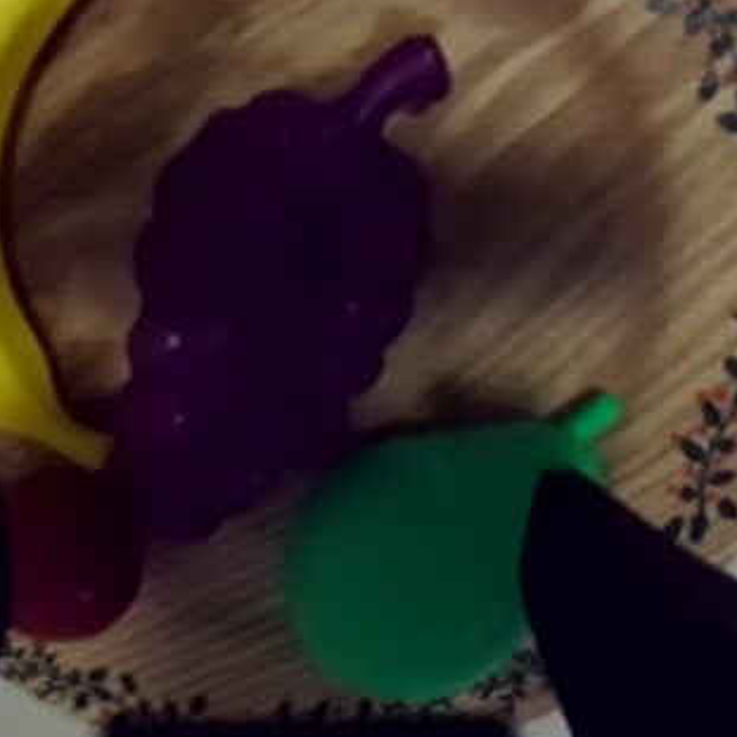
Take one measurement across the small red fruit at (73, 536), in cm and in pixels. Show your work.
Actual size: about 5.0 cm
Edges: (70, 464), (79, 639)
Size in pixels = sqrt((79 - 70)^2 + (639 - 464)^2) = 175 px
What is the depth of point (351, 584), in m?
0.206
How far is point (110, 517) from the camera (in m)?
0.246
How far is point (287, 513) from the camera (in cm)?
26.6
